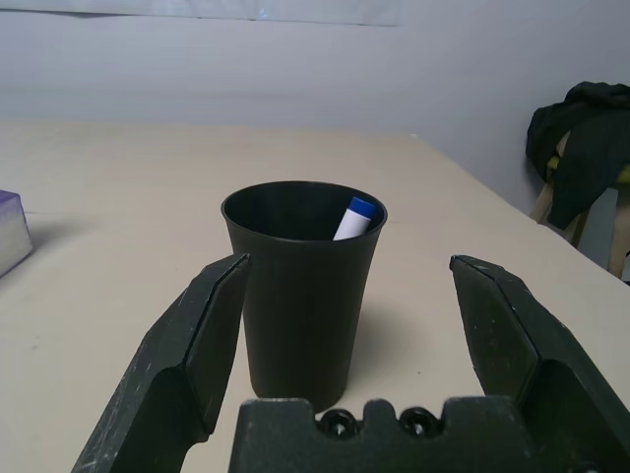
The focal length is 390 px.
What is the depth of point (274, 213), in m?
0.23
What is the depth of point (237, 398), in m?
0.23
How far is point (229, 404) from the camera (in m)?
0.22
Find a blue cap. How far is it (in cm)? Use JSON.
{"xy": [359, 206], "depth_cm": 20.9}
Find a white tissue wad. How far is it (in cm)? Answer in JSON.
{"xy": [16, 246], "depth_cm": 35.4}
